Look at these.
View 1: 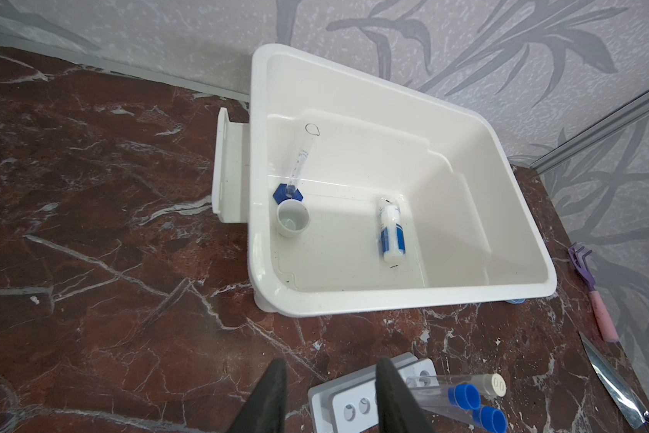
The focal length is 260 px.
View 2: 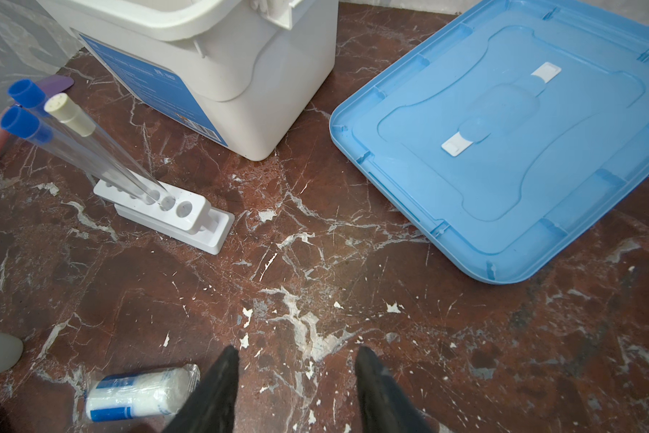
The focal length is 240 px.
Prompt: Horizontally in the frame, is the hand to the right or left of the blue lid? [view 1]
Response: Left

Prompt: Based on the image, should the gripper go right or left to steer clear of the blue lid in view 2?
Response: Left

